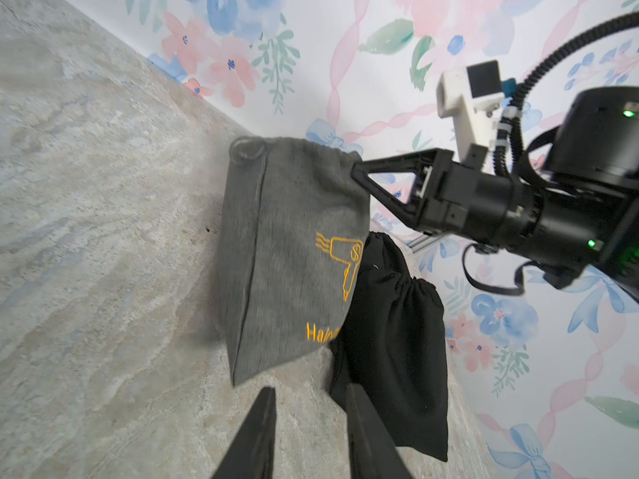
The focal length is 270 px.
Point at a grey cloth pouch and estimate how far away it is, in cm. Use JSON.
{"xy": [295, 206], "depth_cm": 27.2}
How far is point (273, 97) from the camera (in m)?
0.472
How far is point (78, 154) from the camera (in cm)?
24.7
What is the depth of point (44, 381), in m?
0.168
